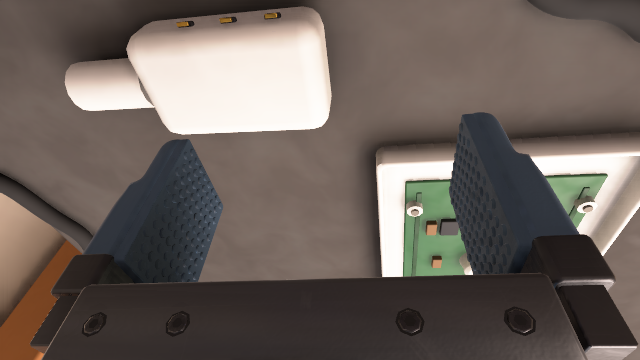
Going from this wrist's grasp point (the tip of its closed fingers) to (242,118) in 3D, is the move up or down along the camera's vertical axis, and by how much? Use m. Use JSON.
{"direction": "up", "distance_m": 0.029}

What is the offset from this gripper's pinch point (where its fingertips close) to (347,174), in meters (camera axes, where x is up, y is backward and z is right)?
(-0.001, -0.126, 0.019)

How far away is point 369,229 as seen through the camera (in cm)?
30.2

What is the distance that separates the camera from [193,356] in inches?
2.37

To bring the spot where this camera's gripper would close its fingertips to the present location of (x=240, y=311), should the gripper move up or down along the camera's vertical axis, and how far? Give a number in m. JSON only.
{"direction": "down", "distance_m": 0.030}

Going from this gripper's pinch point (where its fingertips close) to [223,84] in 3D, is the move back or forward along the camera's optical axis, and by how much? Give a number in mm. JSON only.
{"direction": "forward", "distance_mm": 42}

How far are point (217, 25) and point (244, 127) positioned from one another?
2.10 inches

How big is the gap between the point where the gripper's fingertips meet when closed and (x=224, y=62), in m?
0.08

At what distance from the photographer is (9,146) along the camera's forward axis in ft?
0.90

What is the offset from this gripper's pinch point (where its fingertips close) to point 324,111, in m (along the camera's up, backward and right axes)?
(0.032, -0.053, 0.000)

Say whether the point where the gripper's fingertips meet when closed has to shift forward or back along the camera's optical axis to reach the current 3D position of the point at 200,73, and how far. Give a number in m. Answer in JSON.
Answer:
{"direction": "forward", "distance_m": 0.039}

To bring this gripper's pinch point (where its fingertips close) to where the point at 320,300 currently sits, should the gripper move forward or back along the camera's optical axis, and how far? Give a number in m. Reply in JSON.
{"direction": "back", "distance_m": 0.067}

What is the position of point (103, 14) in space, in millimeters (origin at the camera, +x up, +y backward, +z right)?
(92, -190, -120)

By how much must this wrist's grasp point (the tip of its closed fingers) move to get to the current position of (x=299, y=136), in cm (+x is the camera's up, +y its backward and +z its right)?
(2.5, -10.5, -1.6)

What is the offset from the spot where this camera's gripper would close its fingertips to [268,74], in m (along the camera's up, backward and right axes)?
(0.046, -0.036, -0.027)

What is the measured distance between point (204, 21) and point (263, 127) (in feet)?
0.20

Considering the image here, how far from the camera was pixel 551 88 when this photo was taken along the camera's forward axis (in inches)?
7.65

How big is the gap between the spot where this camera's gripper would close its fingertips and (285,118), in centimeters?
6.4

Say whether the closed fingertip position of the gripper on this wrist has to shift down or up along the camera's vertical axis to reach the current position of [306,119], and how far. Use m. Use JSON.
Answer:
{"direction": "up", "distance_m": 0.027}

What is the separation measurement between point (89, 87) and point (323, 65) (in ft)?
0.43
